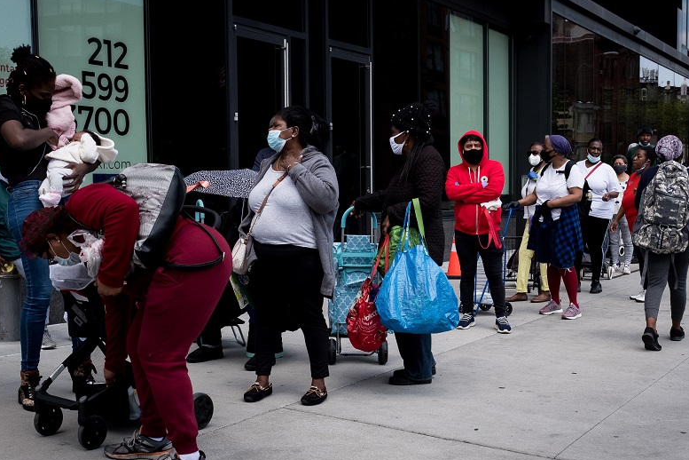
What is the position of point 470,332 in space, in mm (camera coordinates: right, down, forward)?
(1236, 1006, 8315)

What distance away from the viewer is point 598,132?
892 inches

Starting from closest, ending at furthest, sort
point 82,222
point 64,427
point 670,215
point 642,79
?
point 82,222, point 64,427, point 670,215, point 642,79

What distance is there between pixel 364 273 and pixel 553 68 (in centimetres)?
1308

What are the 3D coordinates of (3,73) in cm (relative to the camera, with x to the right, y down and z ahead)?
(-323, -148, 799)

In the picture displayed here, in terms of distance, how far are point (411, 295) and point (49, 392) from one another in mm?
2495

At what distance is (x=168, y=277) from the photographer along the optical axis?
3.90m

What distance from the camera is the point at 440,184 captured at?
616 centimetres

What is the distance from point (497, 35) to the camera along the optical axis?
17.7m

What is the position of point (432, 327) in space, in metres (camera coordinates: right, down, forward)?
(0.58, 0.64, 5.59)

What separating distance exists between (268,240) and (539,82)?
1397 cm

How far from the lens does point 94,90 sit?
8906 mm

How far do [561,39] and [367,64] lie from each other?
7.32 m

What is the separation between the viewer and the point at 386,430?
4.91m

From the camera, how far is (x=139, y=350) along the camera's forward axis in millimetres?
3923

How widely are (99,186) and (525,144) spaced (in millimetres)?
15470

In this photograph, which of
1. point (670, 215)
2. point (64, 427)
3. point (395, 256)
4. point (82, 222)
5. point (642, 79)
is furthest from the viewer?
point (642, 79)

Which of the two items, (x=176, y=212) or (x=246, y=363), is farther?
(x=246, y=363)

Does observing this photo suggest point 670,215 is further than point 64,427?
Yes

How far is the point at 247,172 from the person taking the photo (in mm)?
6673

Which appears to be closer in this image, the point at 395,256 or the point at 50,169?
the point at 50,169

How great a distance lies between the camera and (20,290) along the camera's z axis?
24.8 ft

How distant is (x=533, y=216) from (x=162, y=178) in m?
6.27
